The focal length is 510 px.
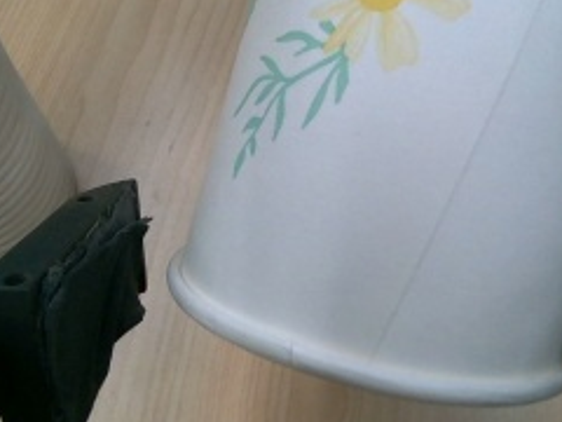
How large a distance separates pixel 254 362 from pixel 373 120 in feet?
0.517

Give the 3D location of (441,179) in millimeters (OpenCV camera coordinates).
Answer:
(19, -4, 61)

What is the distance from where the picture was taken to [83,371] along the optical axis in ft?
0.253

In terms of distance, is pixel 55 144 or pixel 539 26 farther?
pixel 55 144

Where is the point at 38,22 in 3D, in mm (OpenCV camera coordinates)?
(-125, -98, 263)

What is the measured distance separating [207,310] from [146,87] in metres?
0.194

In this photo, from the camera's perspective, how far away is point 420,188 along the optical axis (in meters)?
0.061

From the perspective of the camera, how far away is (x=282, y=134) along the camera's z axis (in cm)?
6.6

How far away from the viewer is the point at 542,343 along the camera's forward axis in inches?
2.66

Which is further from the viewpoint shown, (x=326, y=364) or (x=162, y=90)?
(x=162, y=90)

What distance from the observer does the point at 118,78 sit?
0.252 metres

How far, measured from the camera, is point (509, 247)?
2.80 inches

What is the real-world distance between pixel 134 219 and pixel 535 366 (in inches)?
2.84

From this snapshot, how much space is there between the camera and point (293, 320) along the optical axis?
0.076m

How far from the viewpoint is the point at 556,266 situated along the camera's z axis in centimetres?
6.6

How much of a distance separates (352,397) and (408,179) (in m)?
0.157

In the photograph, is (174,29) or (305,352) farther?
(174,29)

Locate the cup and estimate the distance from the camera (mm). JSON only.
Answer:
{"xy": [408, 155], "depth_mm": 61}
